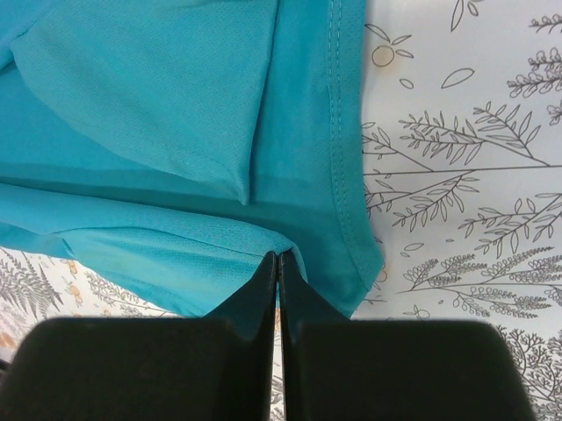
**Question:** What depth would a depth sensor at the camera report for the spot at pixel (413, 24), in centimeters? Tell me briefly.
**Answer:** 12.8 centimeters or so.

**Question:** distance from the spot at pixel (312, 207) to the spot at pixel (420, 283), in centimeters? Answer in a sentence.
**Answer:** That's roughly 6.6 centimeters.

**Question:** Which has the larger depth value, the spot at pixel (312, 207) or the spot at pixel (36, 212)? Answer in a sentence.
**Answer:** The spot at pixel (36, 212) is further.

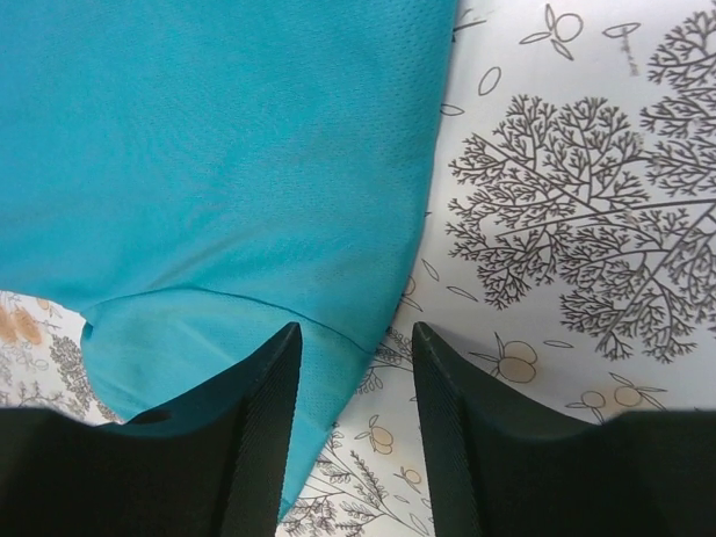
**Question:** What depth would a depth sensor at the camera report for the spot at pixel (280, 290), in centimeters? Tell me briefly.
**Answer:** 16.9 centimeters or so.

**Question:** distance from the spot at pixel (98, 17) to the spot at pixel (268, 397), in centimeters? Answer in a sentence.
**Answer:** That's roughly 15.6 centimeters.

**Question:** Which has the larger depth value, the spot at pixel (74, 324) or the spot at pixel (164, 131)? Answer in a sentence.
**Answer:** The spot at pixel (74, 324) is further.

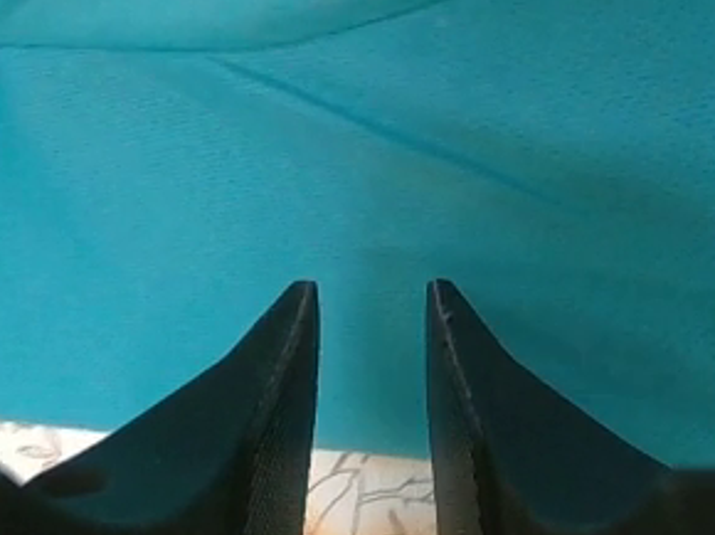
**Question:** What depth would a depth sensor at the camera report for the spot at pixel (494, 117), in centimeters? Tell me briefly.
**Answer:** 15.2 centimeters or so.

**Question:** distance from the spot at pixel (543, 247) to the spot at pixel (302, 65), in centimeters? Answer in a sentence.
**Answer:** That's roughly 5.0 centimeters.

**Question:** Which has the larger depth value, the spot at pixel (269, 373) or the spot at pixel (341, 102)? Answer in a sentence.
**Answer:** The spot at pixel (341, 102) is further.

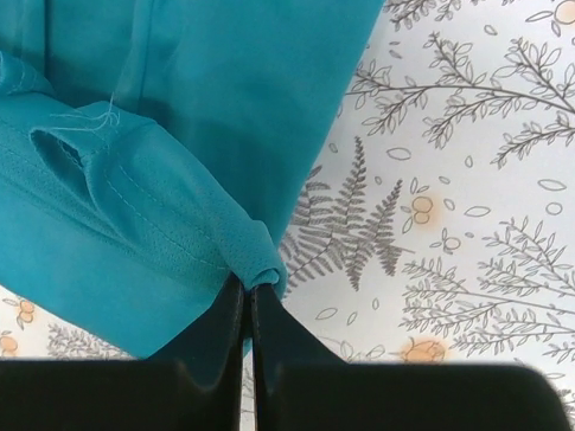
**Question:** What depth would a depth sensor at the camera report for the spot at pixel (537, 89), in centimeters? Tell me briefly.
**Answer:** 19.8 centimeters or so.

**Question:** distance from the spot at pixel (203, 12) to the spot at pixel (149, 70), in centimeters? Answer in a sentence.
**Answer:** That's roughly 3.6 centimeters.

